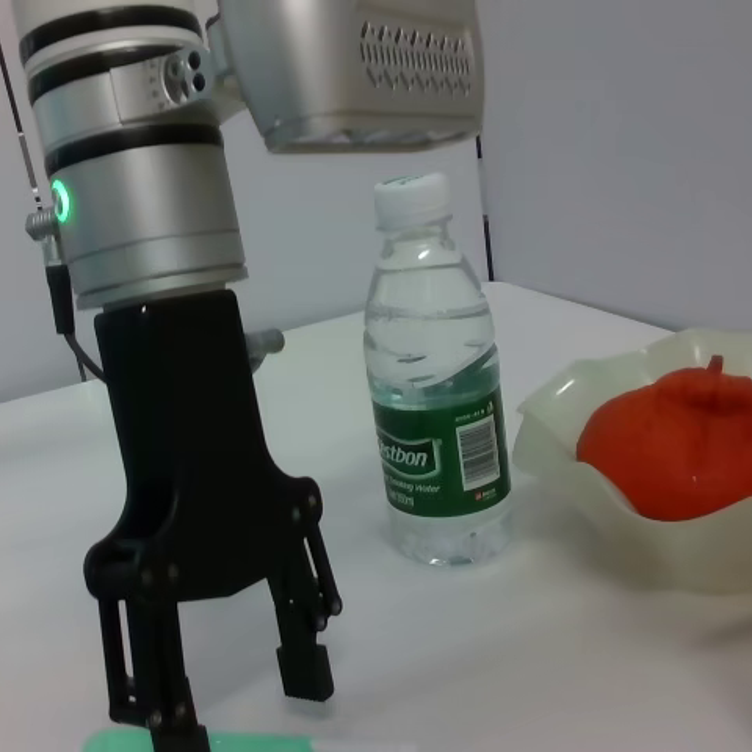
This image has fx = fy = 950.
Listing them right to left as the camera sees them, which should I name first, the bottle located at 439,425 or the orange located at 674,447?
the orange
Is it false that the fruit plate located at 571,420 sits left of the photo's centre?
yes
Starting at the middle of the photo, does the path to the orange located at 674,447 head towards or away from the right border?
towards
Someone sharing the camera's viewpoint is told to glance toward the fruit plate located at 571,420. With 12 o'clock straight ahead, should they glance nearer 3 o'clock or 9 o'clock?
3 o'clock
